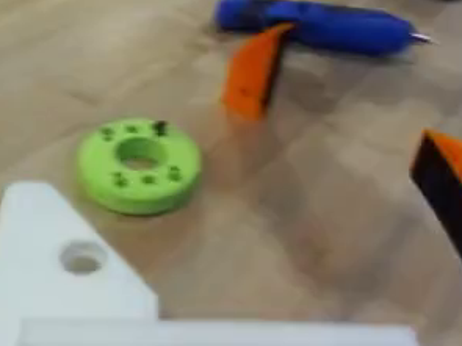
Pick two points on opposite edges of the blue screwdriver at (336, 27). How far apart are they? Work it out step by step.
Real size ≈ 23.7 cm
Endpoints: (216, 10), (431, 41)
Size in the image = √((431 − 216)² + (41 − 10)²) = 217 px
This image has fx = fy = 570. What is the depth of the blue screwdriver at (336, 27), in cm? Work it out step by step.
Distance from the camera = focal length × real size ÷ size in the image = 570 × 23.7 ÷ 217 = 62.3 cm
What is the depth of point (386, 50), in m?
0.584
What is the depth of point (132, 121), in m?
0.444
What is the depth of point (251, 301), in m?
0.343
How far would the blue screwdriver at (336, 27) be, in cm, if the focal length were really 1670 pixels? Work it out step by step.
Distance from the camera = focal length × real size ÷ size in the image = 1670 × 23.7 ÷ 217 = 182.4 cm
